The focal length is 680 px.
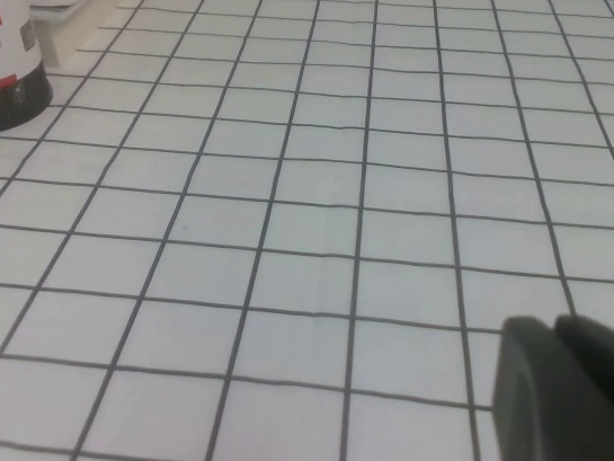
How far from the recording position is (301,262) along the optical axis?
327mm

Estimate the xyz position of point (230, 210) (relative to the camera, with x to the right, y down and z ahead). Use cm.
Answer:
(-4.0, -1.1, 35.7)

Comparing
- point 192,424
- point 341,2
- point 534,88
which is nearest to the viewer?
point 192,424

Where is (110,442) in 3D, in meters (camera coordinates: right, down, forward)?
(-0.072, 0.078, 0.250)

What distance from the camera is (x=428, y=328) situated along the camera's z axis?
29.6 cm

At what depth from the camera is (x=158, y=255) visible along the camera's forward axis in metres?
0.329

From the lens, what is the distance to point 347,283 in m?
0.317

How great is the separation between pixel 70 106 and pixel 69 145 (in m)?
0.047

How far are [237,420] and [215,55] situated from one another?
12.35 inches

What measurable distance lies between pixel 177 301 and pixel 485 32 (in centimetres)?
35.1

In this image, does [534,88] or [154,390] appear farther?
[534,88]

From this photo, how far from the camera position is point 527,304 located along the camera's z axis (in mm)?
309

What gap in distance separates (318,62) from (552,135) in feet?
0.557

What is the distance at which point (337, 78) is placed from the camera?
18.59 inches

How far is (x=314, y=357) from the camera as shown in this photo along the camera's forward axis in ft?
0.925

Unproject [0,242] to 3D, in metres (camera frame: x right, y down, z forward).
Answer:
(-0.151, 0.006, 0.334)

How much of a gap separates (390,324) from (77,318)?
0.137 meters

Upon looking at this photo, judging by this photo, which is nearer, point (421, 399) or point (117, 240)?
point (421, 399)

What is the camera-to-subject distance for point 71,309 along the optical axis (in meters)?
0.300

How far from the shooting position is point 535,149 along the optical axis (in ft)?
1.334

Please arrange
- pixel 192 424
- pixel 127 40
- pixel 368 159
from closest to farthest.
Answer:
pixel 192 424
pixel 368 159
pixel 127 40

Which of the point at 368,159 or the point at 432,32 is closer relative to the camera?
the point at 368,159

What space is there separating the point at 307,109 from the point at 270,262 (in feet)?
0.481
